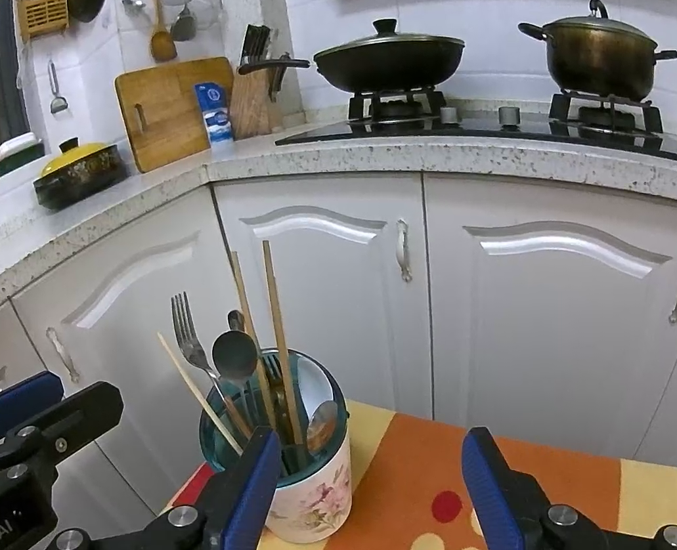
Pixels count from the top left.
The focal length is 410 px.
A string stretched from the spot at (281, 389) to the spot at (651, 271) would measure 52.0 centimeters.
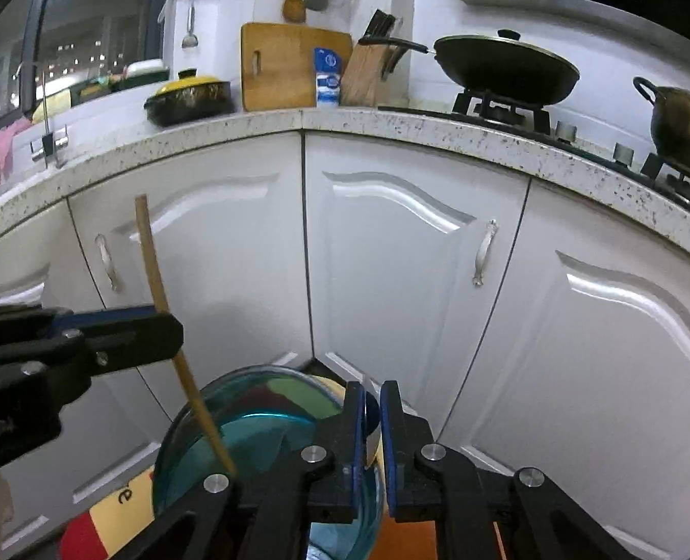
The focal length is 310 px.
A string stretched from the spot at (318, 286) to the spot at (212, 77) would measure 66.1 centimeters.
